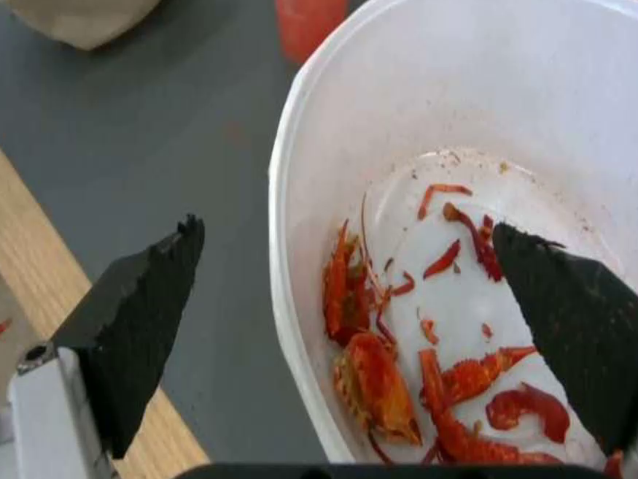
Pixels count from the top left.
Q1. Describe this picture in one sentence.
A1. A gripper with two black fingers is held over a white round tub containing red shellfish scraps, which sits on a grey surface with a wooden edge.

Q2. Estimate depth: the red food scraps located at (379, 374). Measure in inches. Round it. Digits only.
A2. 7

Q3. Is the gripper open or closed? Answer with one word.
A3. Open

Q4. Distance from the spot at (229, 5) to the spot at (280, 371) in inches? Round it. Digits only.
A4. 10

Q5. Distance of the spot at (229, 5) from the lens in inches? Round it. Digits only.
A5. 13

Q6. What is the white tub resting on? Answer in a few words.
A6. A grey surface

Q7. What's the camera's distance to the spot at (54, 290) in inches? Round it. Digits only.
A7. 9

